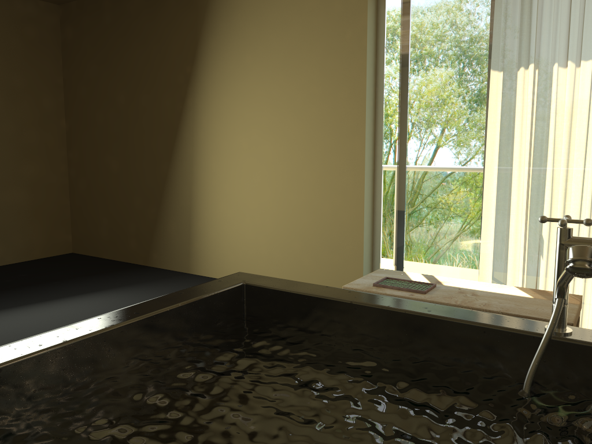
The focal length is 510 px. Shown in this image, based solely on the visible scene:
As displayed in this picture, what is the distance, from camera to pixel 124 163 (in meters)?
5.10

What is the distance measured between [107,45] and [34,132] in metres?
1.19

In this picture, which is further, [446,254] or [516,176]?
[446,254]

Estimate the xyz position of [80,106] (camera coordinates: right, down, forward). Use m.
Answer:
(-2.26, -1.14, 5.39)

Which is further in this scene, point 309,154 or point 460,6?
point 309,154

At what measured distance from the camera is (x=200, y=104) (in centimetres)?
448

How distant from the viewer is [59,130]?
5.52m

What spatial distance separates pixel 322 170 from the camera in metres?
3.88

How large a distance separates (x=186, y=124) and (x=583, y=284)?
3332 mm

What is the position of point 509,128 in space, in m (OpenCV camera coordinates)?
(1.29, -0.52, 3.10)

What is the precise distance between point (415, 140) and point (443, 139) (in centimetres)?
19

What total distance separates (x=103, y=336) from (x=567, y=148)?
2.78 m

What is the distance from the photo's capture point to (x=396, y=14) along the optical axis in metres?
3.62

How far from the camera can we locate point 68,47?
5398 millimetres

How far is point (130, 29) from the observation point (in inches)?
191

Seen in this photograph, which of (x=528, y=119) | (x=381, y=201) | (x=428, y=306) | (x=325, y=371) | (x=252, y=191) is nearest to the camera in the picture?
(x=325, y=371)

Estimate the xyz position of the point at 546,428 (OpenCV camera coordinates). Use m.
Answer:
(0.45, 0.39, 0.93)

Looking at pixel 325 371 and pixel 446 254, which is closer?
pixel 325 371

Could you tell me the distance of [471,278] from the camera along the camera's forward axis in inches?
139

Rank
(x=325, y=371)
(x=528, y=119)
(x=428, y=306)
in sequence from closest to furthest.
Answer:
(x=325, y=371) → (x=428, y=306) → (x=528, y=119)

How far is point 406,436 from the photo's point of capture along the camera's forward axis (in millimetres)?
910

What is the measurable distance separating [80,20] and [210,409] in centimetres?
527

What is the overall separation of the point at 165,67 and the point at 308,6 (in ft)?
5.10
